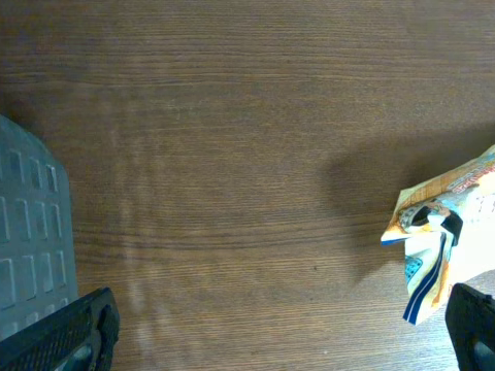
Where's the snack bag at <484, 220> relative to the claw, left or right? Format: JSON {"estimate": "right"}
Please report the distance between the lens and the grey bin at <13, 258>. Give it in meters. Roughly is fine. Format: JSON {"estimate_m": 0.21}
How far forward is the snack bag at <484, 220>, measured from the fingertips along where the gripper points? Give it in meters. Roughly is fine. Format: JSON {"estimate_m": 0.18}
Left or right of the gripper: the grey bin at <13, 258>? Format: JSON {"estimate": "left"}
